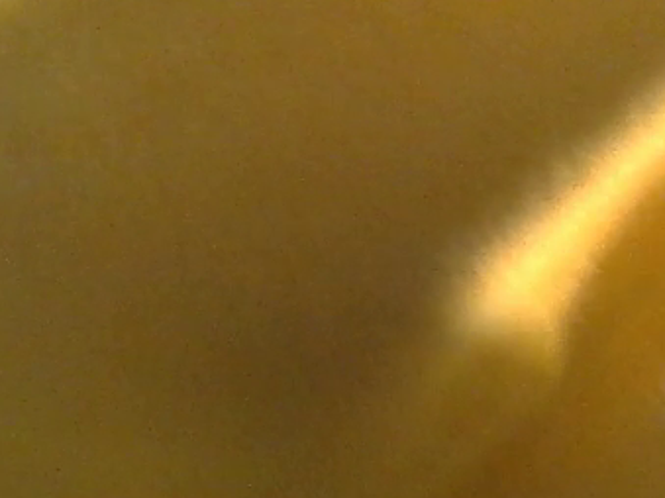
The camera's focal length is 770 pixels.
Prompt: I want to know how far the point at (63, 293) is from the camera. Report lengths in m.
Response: 0.09 m

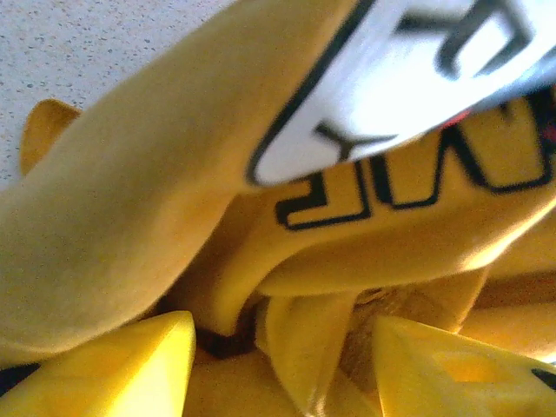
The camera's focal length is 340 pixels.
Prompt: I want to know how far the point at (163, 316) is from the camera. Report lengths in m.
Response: 0.08 m

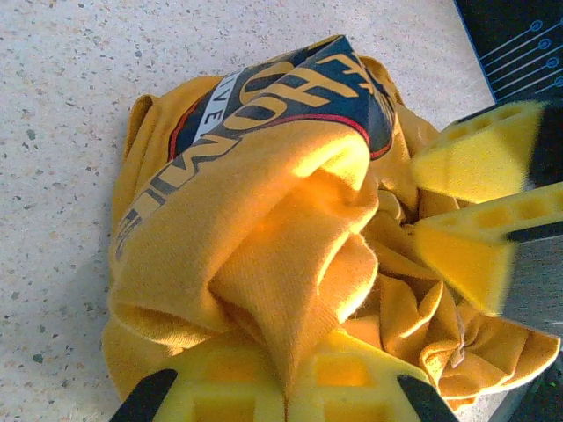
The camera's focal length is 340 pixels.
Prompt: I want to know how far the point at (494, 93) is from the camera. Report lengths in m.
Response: 0.66 m

